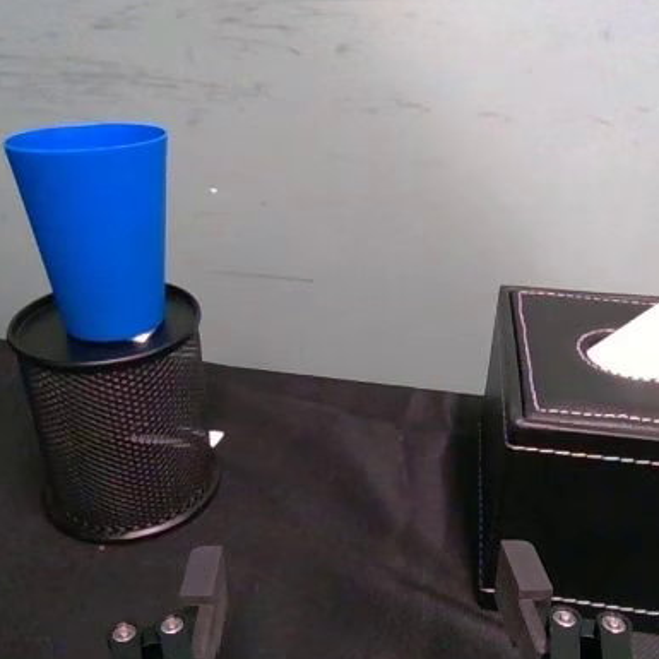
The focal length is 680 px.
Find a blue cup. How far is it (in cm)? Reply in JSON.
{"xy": [91, 180], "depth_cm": 24.6}
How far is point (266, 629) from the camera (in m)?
0.270
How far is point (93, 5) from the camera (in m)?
0.632
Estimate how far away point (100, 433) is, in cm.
28.3
